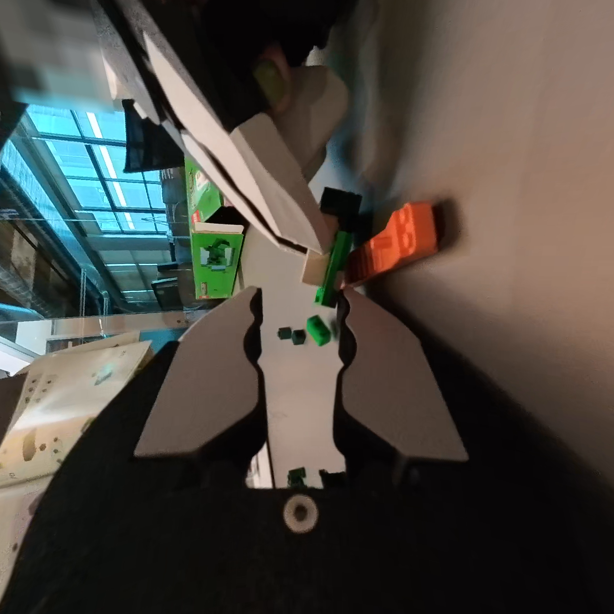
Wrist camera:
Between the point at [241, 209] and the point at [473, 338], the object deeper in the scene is the point at [241, 209].
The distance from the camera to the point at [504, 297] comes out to eight centimetres.
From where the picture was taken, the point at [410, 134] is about eleven centimetres away.
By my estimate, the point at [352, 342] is ten centimetres from the camera.
